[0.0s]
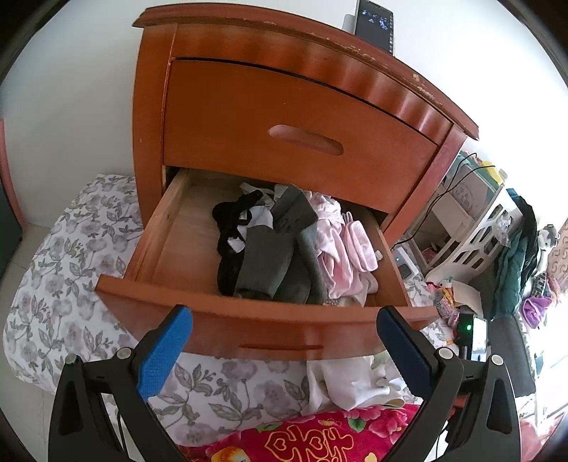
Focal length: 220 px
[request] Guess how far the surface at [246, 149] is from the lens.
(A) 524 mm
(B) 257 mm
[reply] (B)
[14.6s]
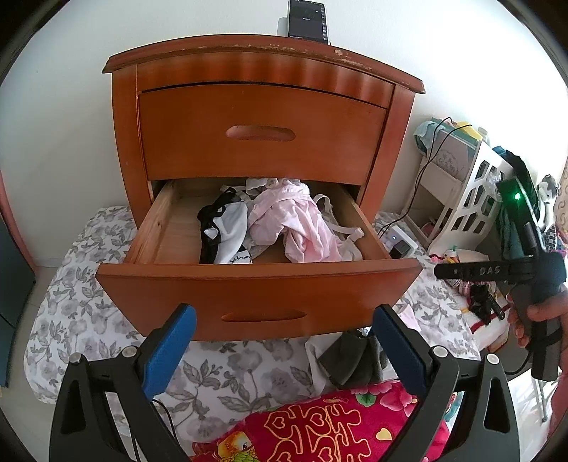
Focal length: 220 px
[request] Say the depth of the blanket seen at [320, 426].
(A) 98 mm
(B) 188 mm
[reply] (B)
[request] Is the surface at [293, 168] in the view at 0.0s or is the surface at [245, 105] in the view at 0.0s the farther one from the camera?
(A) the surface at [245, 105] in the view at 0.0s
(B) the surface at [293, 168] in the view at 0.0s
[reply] (B)
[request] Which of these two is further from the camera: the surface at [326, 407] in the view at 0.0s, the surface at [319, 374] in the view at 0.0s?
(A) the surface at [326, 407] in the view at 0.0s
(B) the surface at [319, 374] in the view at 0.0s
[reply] (B)
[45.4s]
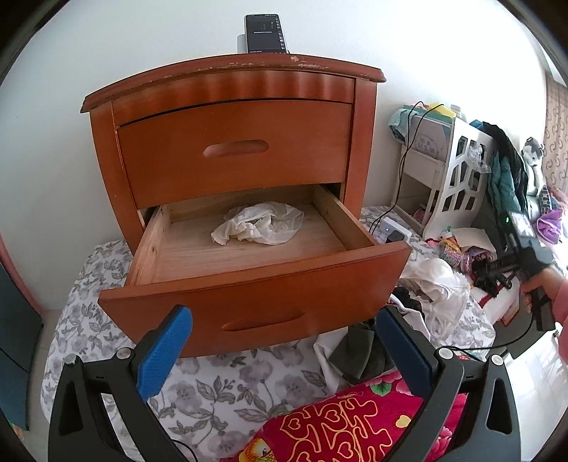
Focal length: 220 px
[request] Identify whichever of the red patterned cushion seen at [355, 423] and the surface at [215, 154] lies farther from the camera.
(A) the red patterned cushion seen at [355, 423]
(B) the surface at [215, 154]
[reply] (B)
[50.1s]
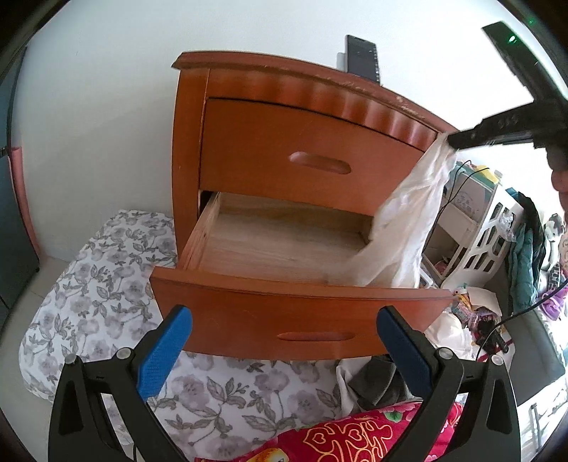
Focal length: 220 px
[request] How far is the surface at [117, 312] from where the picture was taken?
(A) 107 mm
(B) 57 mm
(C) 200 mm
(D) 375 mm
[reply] (D)
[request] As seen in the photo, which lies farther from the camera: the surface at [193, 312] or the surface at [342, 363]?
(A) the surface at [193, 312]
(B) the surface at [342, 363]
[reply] (B)
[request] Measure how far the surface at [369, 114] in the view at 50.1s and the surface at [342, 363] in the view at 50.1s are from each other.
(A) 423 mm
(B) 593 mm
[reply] (A)
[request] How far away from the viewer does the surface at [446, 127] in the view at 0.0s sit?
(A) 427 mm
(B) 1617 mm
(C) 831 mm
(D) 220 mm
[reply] (D)
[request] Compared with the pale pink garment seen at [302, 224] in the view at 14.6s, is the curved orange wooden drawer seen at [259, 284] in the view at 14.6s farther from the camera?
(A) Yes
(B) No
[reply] (B)
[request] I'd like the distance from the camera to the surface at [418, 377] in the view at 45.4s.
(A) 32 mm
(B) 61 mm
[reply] (B)
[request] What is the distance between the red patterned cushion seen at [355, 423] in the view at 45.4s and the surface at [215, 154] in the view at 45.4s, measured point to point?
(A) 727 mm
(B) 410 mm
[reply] (B)
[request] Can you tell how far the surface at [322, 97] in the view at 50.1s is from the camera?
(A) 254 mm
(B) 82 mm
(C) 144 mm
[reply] (A)
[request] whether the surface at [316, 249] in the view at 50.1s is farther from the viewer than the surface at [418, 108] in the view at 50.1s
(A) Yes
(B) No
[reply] (A)
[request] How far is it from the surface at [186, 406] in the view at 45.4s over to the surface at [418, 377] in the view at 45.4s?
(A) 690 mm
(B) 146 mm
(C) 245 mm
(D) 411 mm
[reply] (D)
